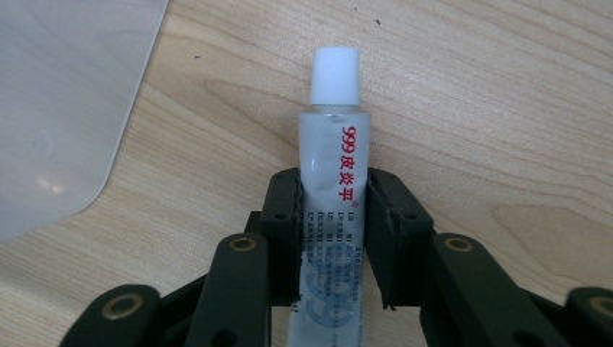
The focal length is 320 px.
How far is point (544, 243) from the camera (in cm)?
10.9
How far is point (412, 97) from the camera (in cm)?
10.4
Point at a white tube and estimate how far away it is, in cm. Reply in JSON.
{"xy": [334, 122], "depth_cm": 7.5}
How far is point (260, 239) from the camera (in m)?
0.070
